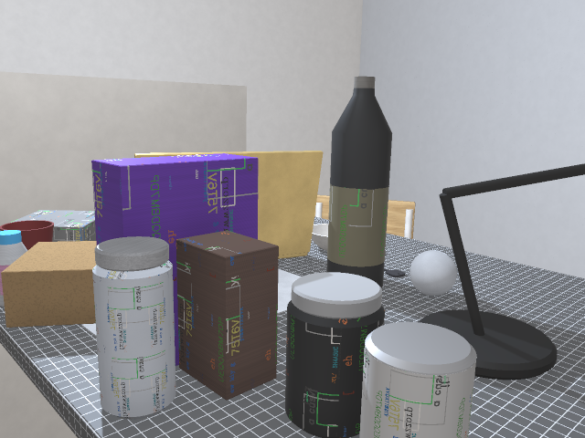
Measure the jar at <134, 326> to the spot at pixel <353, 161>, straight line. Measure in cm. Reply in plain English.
approx 41.0 centimeters
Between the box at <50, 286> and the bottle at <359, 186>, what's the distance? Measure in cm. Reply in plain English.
Close to 41.9 centimeters.
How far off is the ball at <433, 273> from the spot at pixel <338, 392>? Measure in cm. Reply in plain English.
Close to 36.0 centimeters.
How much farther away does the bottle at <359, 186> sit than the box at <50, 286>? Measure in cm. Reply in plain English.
Depth difference is 12.0 centimeters.
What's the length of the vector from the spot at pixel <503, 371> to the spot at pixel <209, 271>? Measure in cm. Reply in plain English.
That's roughly 30.8 centimeters.
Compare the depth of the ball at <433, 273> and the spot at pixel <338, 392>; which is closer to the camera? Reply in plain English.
The spot at pixel <338, 392> is nearer.
